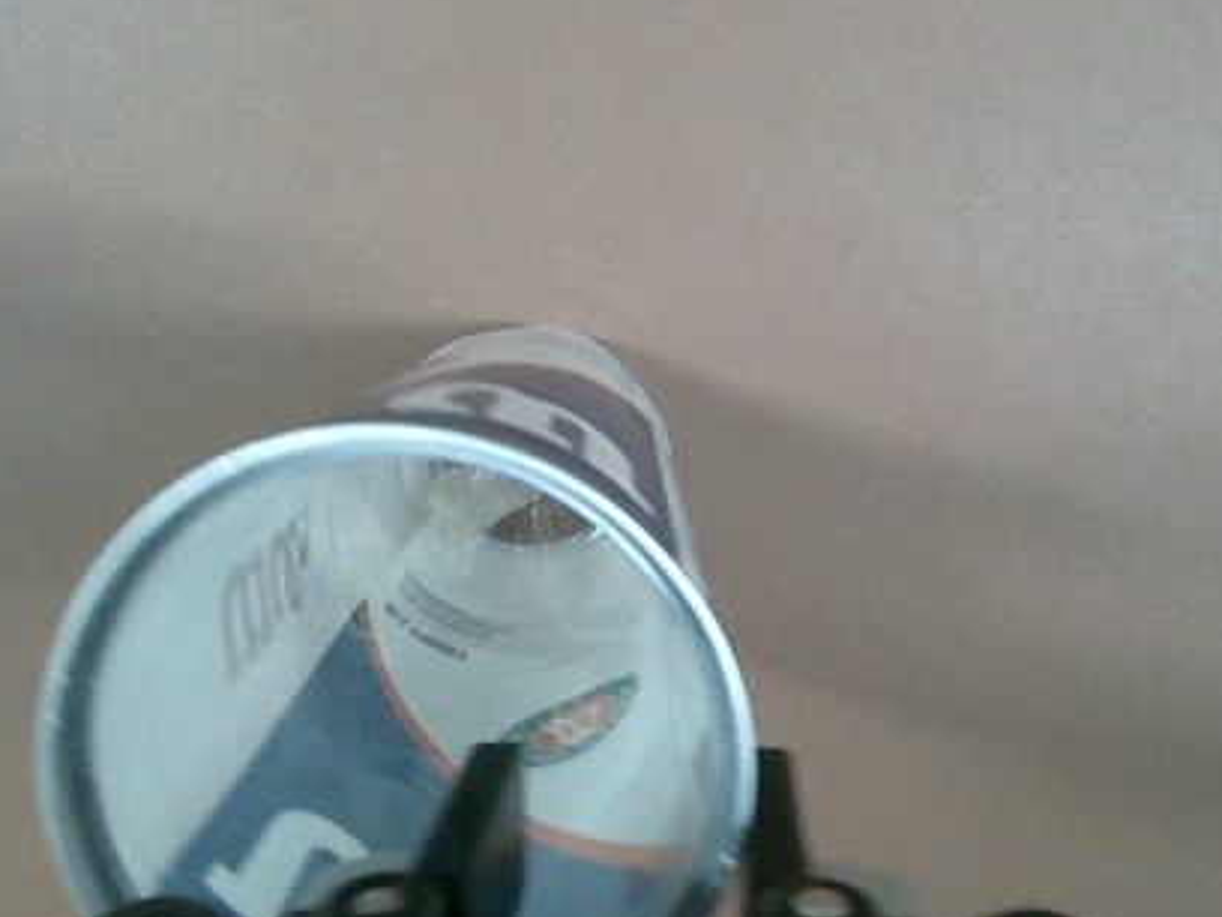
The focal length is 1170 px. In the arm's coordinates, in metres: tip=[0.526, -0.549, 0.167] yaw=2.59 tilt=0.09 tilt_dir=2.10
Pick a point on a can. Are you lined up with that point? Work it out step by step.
Can: pixel (408, 711)
Where the gripper would land: (628, 859)
Error right in the image ~ -0.039 m
Error up in the image ~ 0.004 m
Image right, in the arm's axes = (cos(yaw), sin(yaw)) = (cos(2.59), sin(2.59)) = (-0.852, 0.524)
Image up, in the arm's axes = (-sin(yaw), cos(yaw)) = (-0.524, -0.852)
Move = error right * image right + error up * image up = -0.039 * (-0.852, 0.524) + 0.004 * (-0.524, -0.852) = (0.031, -0.024) m
Target = tip + move = (0.526, -0.549) + (0.031, -0.024) = (0.557, -0.573) m
Length of the move = sqrt(0.031**2 + (-0.024)**2) = 0.039 m
Lined up (within 0.02 m)? 0.039 >= 0.02, so no
